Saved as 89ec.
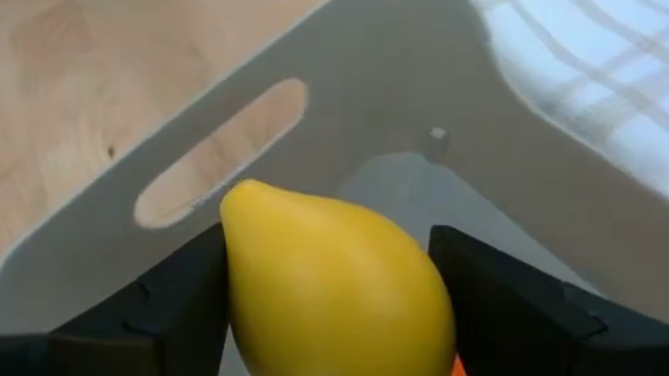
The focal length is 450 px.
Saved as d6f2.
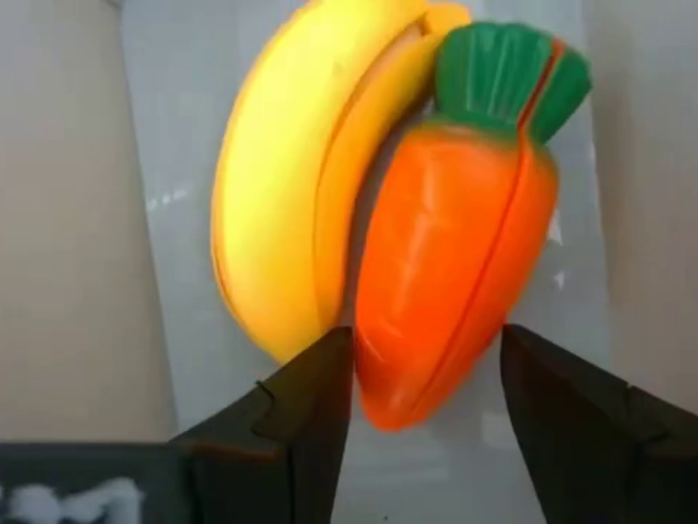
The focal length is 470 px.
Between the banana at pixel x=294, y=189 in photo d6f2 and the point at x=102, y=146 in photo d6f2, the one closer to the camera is the banana at pixel x=294, y=189 in photo d6f2.
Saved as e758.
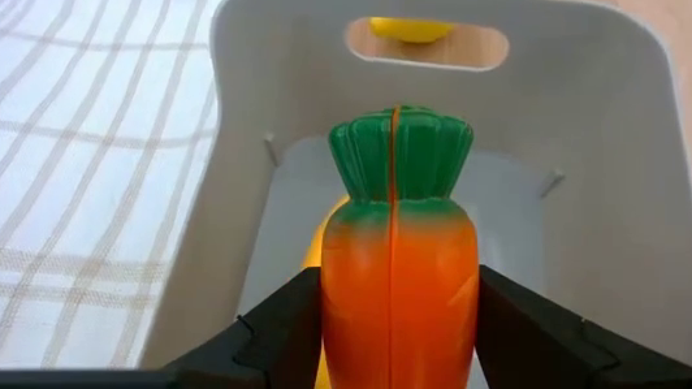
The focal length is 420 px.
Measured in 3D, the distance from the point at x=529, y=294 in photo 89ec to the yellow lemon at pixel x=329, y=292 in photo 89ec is 1.3 in.
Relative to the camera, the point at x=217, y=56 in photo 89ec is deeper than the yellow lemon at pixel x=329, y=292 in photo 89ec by 4.9 in.
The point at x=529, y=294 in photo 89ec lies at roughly 2.9 in from the camera.
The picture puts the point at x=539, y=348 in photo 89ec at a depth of 2.8 in.
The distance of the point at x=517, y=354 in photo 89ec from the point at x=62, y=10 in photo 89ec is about 10.4 in.
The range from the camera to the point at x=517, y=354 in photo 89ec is 3.0 in.
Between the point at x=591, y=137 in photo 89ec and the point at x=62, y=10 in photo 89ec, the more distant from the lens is the point at x=62, y=10 in photo 89ec.
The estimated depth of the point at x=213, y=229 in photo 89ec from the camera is 3.9 in.
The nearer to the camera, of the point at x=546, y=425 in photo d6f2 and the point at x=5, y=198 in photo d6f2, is the point at x=546, y=425 in photo d6f2.
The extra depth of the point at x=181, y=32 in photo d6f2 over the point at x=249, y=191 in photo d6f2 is 1.1 in.
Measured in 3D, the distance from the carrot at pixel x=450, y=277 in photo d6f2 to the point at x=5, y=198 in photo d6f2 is 3.7 in.
